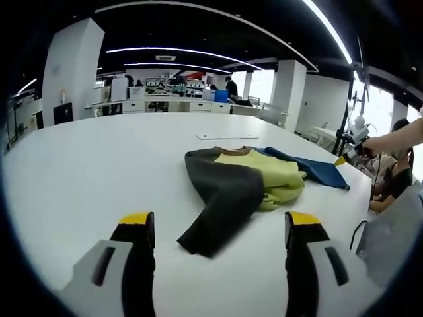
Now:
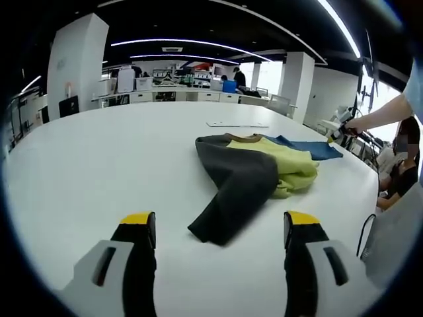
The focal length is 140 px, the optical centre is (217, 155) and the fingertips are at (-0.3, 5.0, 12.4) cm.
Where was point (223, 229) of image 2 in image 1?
[211, 242]
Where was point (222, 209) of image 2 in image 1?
[209, 223]
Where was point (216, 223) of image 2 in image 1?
[204, 236]
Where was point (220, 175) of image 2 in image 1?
[207, 190]
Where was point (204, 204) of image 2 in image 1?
[192, 218]
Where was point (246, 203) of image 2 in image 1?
[231, 217]
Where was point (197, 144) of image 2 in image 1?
[186, 159]
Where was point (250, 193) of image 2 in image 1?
[237, 207]
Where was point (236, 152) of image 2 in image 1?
[223, 167]
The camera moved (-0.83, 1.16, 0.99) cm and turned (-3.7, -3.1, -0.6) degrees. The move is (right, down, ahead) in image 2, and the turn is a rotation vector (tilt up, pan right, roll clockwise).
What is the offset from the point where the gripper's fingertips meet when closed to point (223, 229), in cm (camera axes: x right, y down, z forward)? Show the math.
Match in image 1: (211, 242)
Lens distortion: too large to triangulate
Estimated depth ≈ 14.9 cm
Right of the camera ≈ 0.7 cm
Down from the camera ≈ 8.8 cm
Offset = (right, down, depth) − fingertips = (0.7, 8.8, 14.9) − (-0.3, 5.0, 12.4) = (1.0, 3.8, 2.5) cm
Would closing now pinch that exact spot? no
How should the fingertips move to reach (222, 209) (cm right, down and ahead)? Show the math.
Match in image 1: (209, 223)
Lens distortion: small
With the camera's turn undone = (209, 223) rotated by (3.7, 3.1, 0.6) degrees = (216, 212)
Parallax in x = 216 − 222 = -6 px, too small to triangulate
Estimated depth ≈ 15.9 cm
Right of the camera ≈ 0.5 cm
Down from the camera ≈ 6.5 cm
Offset = (right, down, depth) − fingertips = (0.5, 6.5, 15.9) − (-0.3, 5.0, 12.4) = (0.8, 1.5, 3.5) cm
Would closing now pinch that exact spot? no
